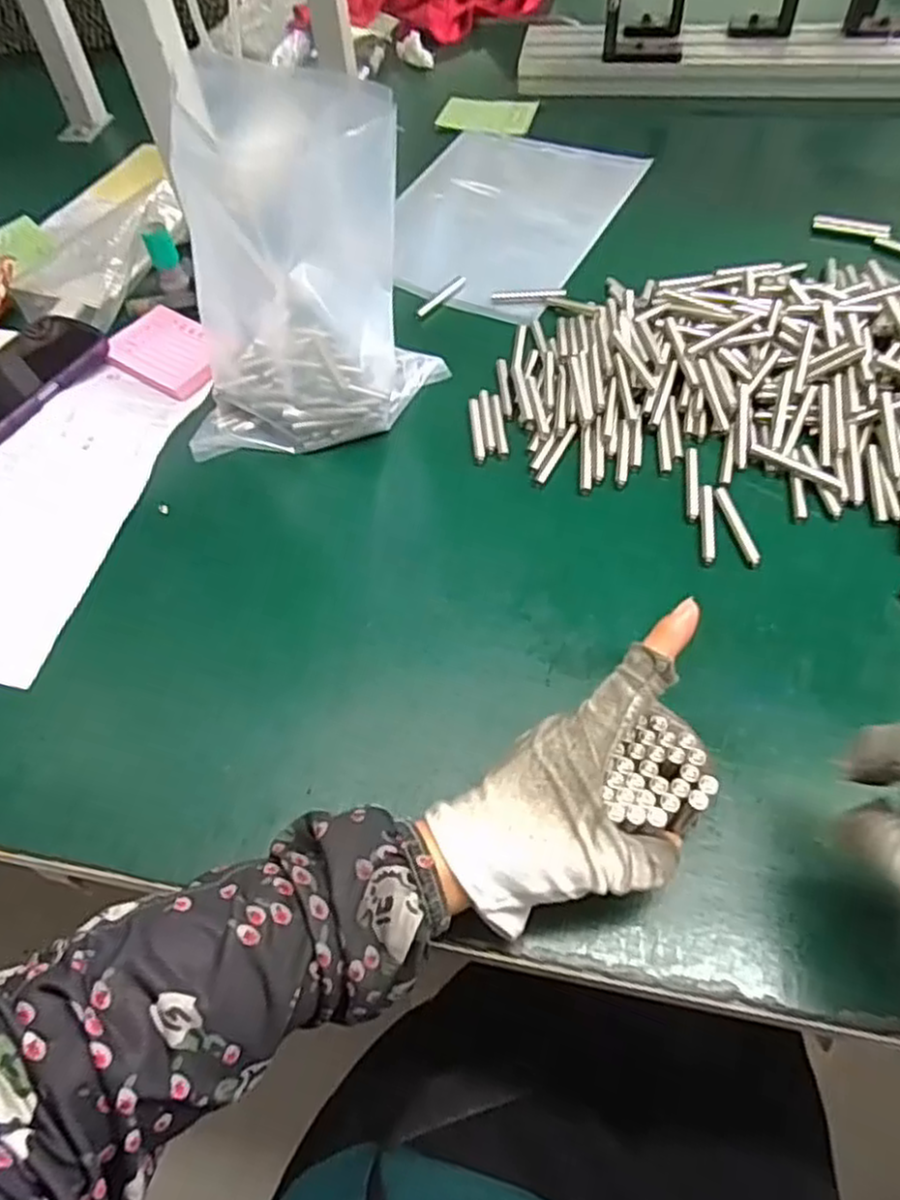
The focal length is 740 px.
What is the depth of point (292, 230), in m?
0.404
